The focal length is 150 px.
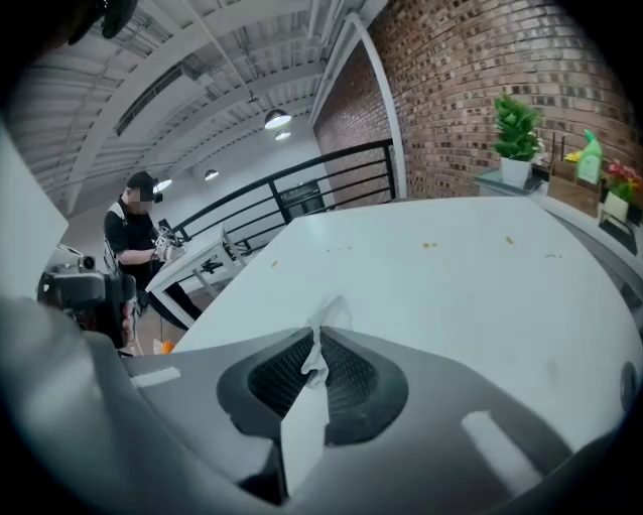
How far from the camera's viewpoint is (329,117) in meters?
2.950

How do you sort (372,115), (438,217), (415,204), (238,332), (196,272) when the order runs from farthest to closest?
(372,115)
(196,272)
(415,204)
(438,217)
(238,332)

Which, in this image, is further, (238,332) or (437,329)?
(238,332)

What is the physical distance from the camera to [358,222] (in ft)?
1.263

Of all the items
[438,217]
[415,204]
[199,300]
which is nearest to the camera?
[438,217]

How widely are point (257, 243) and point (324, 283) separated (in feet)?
18.252

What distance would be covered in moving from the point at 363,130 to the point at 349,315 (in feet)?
9.341

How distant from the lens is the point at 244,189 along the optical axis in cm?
148.9

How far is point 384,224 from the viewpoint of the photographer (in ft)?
1.103

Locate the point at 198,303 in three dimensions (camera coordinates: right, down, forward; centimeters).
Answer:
(-175.5, 67.9, 175.8)

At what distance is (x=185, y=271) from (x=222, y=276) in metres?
1.432

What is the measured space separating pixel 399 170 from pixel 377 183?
998mm

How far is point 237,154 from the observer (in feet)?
15.074

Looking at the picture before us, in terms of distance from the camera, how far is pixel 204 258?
2.511 feet

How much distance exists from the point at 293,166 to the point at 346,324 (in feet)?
5.533

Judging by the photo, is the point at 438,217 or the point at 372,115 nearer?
the point at 438,217

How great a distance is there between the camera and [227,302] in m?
0.285

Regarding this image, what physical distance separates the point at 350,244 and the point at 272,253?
0.211 meters

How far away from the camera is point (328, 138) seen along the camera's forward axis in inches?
149.61

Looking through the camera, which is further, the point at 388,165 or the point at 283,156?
the point at 283,156

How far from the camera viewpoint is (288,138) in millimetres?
4778

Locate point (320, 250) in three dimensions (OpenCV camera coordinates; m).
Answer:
(-0.001, -0.016, 0.332)

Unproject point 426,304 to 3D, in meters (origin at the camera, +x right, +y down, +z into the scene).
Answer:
(0.127, 0.058, 0.158)
